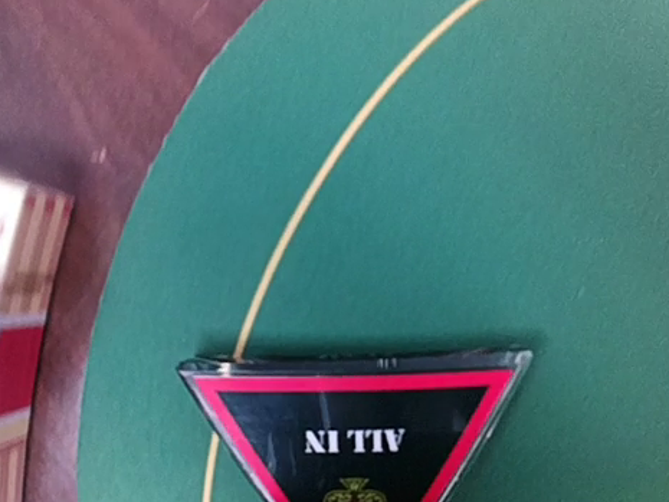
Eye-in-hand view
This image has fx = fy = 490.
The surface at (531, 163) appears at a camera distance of 97 mm.
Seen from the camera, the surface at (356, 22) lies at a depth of 103 mm.
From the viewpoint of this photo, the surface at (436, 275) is 97 mm away.
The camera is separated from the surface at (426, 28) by 101 mm.
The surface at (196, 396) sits 91 mm from the camera.
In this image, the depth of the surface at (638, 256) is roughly 93 mm.
